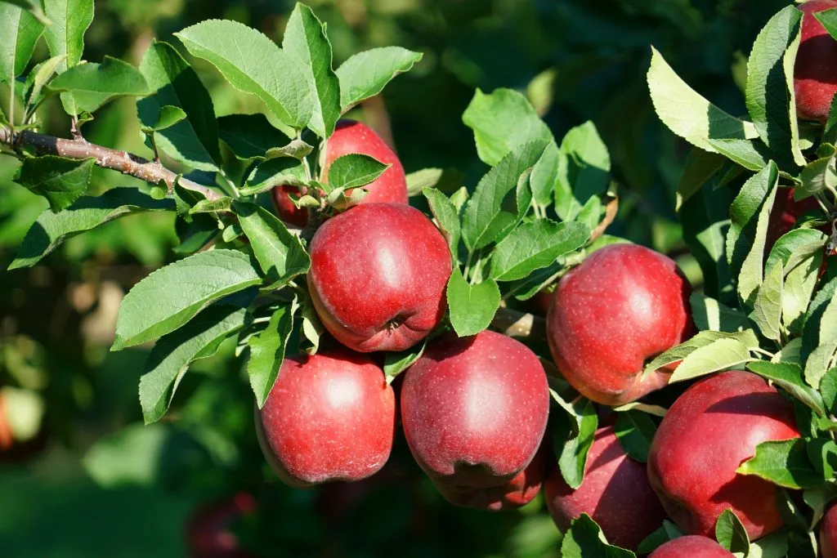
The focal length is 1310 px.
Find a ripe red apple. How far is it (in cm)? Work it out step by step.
Position in the image: (720, 453)
Edges: (695, 533), (743, 372)
Apparent size = sqrt((743 - 695)^2 + (533 - 372)^2) = 168 px
Actual size ≈ 7.7 cm
Depth = focal length * actual size / apparent size = 1310 * 7.7 / 168 = 60.0 cm
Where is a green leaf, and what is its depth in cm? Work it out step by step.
Position in the image: (80, 221)
Edges: (8, 267), (169, 200)
Apparent size = sqrt((169 - 8)^2 + (267 - 200)^2) = 174 px
Actual size ≈ 8.6 cm
Depth = focal length * actual size / apparent size = 1310 * 8.6 / 174 = 64.7 cm
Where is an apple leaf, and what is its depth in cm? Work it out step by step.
Position in the image: (181, 294)
Edges: (110, 348), (248, 257)
Apparent size = sqrt((248 - 110)^2 + (348 - 257)^2) = 165 px
Actual size ≈ 7.9 cm
Depth = focal length * actual size / apparent size = 1310 * 7.9 / 165 = 62.7 cm
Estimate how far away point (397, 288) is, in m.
0.62
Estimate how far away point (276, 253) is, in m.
0.64
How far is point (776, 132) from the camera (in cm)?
64.6
